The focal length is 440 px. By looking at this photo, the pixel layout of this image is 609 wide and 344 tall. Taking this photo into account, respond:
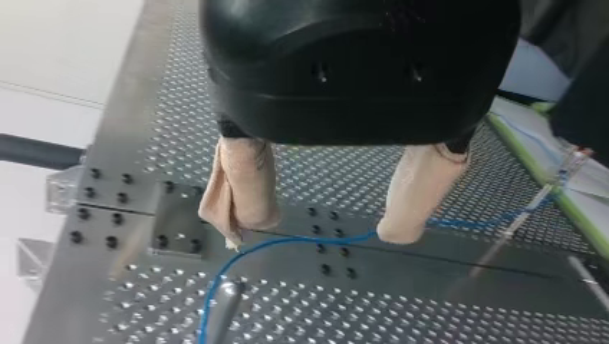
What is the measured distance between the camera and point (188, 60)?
0.725 metres

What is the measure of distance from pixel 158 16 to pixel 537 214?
773mm

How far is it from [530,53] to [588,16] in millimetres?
207

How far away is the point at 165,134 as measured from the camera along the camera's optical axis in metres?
0.551

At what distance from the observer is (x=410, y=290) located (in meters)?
0.495

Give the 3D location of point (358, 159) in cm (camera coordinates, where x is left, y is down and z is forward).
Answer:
(-7.6, -4.1, 68.2)

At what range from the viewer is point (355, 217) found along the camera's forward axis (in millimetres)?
565

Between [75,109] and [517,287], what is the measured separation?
1534 millimetres

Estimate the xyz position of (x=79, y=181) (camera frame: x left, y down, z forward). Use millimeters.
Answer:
(230, -4, 438)

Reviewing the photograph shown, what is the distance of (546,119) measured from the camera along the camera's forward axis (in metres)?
1.284

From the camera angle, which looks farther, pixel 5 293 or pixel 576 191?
pixel 5 293

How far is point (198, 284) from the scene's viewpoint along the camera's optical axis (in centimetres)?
39.9

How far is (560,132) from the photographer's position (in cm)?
124.5

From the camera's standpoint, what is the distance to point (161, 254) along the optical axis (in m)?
0.408

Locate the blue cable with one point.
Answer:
[287, 241]

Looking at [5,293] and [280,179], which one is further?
[5,293]

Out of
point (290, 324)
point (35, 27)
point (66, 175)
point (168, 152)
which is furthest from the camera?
point (35, 27)

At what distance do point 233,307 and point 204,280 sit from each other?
0.649ft
